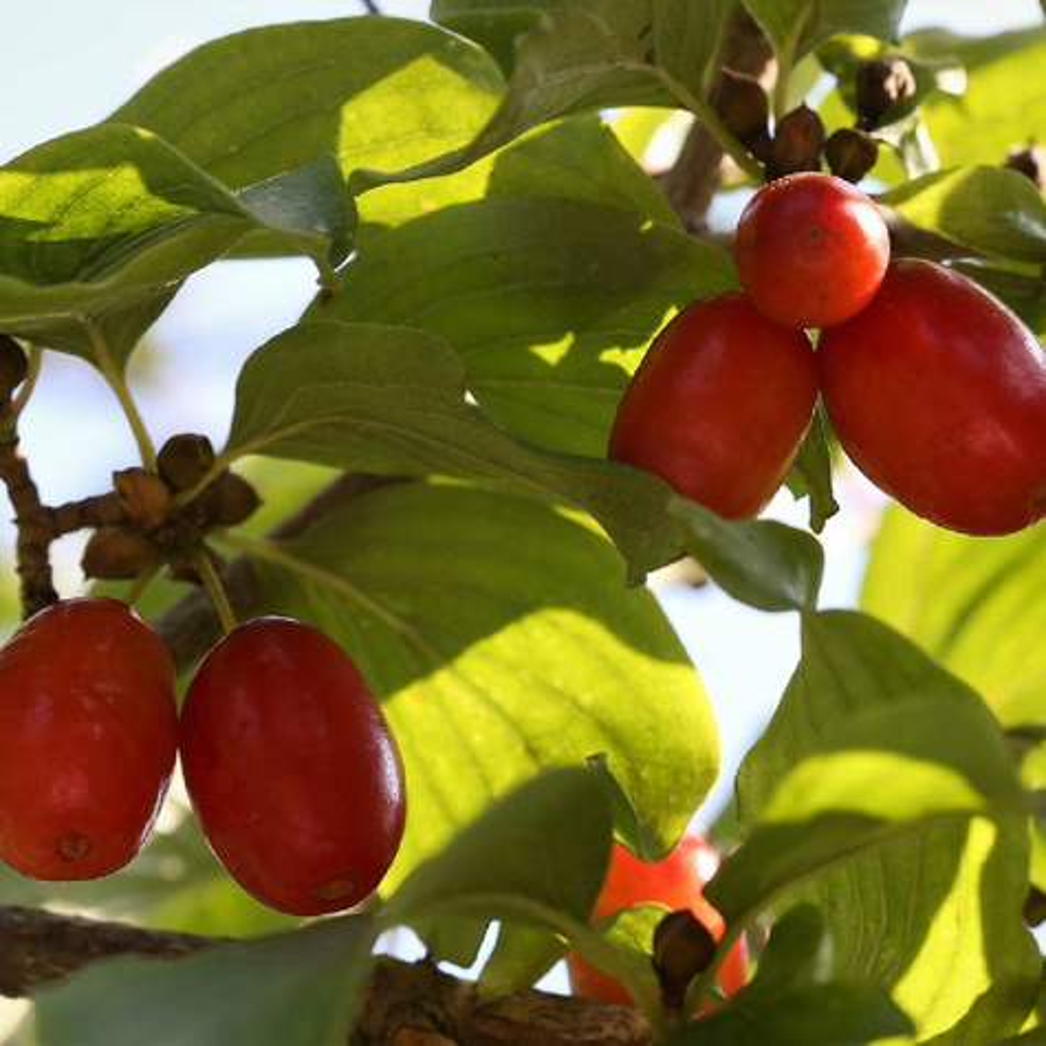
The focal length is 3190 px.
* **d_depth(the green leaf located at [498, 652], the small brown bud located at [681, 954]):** 0.040 m
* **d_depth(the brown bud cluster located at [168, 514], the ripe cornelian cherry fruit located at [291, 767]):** 0.028 m
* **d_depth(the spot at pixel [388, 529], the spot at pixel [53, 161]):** 0.044 m
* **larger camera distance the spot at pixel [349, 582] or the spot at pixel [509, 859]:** The spot at pixel [349, 582]
